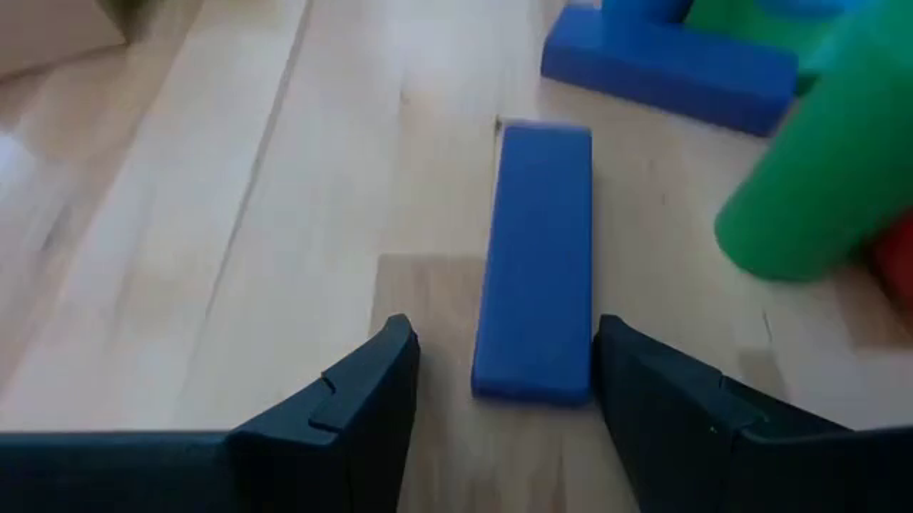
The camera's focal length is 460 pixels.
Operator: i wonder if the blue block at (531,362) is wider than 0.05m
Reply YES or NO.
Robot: NO
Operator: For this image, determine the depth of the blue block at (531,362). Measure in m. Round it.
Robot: 0.10m or so.
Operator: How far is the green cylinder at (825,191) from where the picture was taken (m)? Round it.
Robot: Around 0.09m.
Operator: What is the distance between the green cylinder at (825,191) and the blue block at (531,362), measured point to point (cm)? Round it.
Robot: Roughly 7cm.
